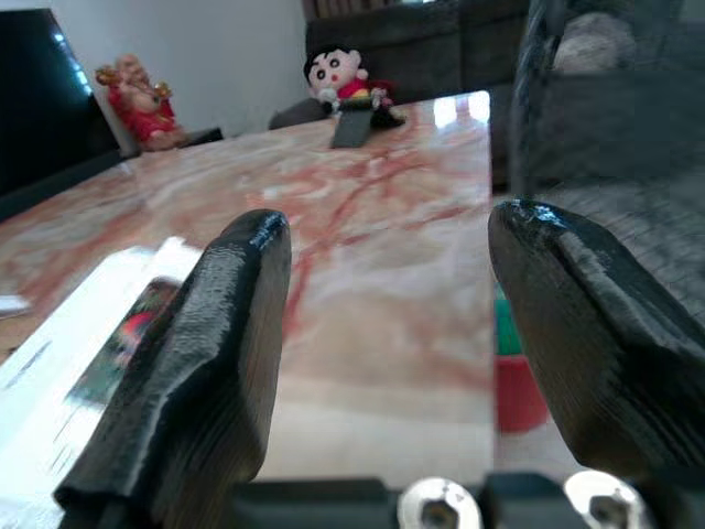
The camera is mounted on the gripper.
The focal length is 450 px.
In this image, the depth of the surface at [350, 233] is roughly 15.5 inches.
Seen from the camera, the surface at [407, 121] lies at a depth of 27.0 inches.
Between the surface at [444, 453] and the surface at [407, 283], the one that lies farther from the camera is the surface at [407, 283].
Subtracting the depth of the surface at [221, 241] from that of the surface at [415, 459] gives 4.7 inches.
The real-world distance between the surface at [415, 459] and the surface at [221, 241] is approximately 6.2 inches.
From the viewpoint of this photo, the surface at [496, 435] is 7.9 inches away.
